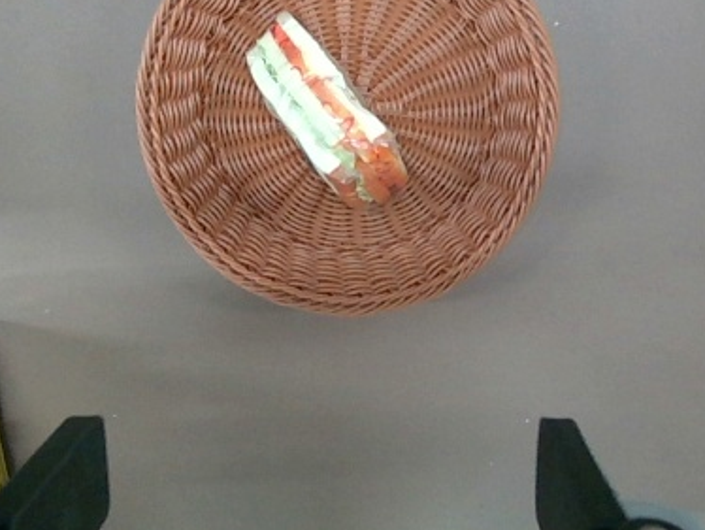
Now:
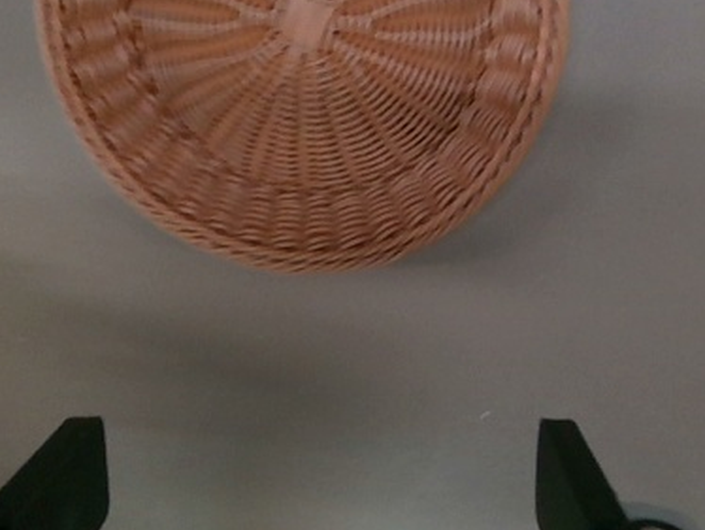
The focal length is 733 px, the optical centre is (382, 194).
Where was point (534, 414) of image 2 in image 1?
[568, 413]
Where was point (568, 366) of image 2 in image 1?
[591, 367]
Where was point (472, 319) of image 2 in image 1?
[507, 338]
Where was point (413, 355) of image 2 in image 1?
[461, 377]
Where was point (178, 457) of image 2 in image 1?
[263, 504]
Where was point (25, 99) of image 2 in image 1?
[113, 202]
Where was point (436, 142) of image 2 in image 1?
[463, 194]
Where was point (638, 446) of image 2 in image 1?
[658, 428]
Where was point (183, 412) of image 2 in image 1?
[265, 460]
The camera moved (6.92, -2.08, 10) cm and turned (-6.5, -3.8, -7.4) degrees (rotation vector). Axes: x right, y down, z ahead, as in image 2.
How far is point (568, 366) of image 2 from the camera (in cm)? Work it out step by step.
Match in image 1: (591, 367)
Lens distortion: small
Without the rotation = (591, 367) rotated by (6.5, 3.8, 7.4) degrees = (620, 312)
Parallax in y = 312 - 366 = -54 px
Pixels from centre = 312 - 194 = 118 px
Depth = (focal length × move down - pixels from centre × move ahead) / parallax = (733 × (-2.08) - 118 × 10) / (-54) = (-1524.64 - 1180) / (-54) = -2704.64 / (-54) = 50.1 cm
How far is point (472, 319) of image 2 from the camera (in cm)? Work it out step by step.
Match in image 1: (507, 338)
Lens distortion: small
Without the rotation = (507, 338) rotated by (6.5, 3.8, 7.4) degrees = (541, 272)
Parallax in x = 541 - 472 = 69 px
Pixels from centre = 541 - 382 = 159 px
Depth = (focal length × move right - pixels from centre × move ahead) / parallax = (733 × 6.92 - 159 × 10) / 69 = (5072.36 - 1590) / 69 = 3482.36 / 69 = 50.5 cm
